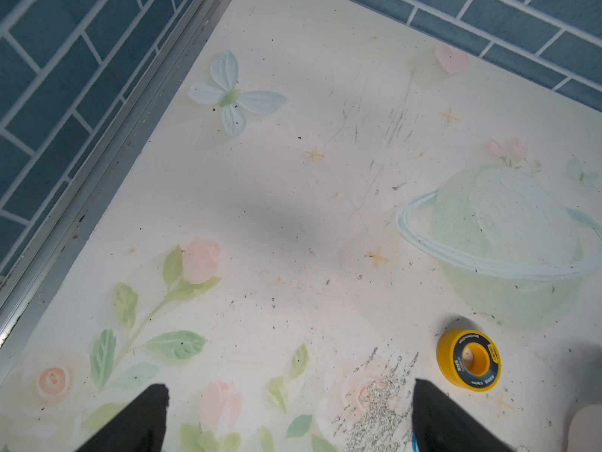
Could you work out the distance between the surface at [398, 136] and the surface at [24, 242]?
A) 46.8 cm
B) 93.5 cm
A) 46.8 cm
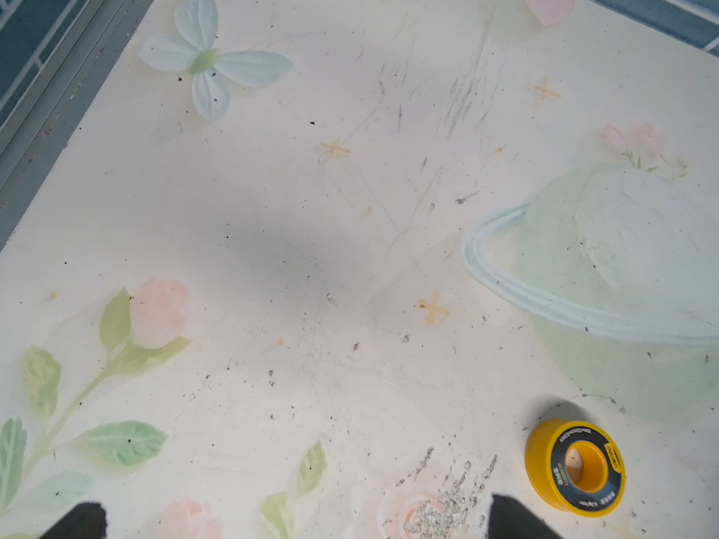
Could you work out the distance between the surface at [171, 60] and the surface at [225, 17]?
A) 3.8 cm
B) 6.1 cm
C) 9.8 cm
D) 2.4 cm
B) 6.1 cm
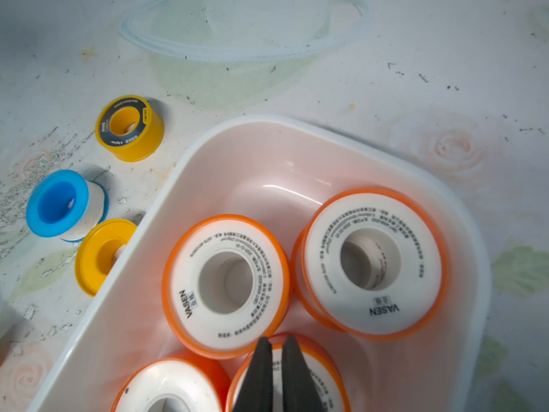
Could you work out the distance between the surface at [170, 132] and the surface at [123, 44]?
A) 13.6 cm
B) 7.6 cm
A) 13.6 cm
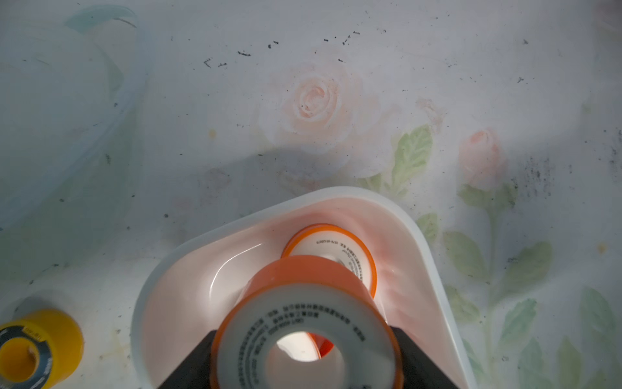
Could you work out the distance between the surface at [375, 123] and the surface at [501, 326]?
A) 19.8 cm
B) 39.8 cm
A) 19.8 cm
